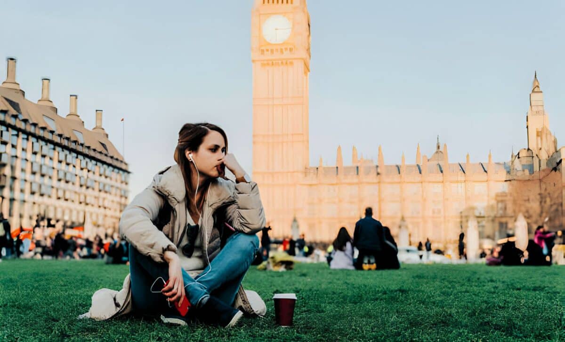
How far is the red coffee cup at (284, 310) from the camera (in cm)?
328.3
